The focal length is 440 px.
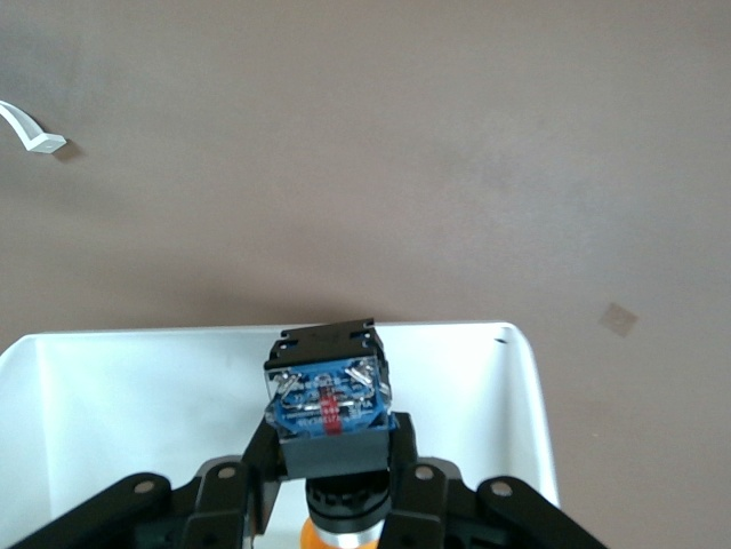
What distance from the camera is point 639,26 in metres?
0.396

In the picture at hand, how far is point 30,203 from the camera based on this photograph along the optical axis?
0.434m

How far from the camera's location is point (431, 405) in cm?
24.7

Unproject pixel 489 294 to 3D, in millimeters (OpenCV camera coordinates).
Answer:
(116, 17, 425)

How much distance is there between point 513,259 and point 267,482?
1.129 feet

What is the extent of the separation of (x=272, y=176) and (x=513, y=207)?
231mm

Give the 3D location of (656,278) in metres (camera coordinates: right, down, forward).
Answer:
(0.273, 0.002, 0.415)

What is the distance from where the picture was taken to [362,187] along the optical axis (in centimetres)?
42.1

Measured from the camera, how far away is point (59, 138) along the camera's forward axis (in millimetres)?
408

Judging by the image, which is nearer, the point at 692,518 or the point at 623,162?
the point at 623,162

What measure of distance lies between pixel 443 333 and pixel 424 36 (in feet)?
1.022

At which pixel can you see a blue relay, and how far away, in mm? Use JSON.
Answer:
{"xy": [328, 402], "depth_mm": 140}

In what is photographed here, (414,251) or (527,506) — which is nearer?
(527,506)

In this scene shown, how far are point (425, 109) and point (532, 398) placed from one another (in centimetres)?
29.9

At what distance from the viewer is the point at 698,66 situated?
0.396 metres

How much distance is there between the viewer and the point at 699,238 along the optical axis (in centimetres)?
41.0

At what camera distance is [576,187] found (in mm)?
412
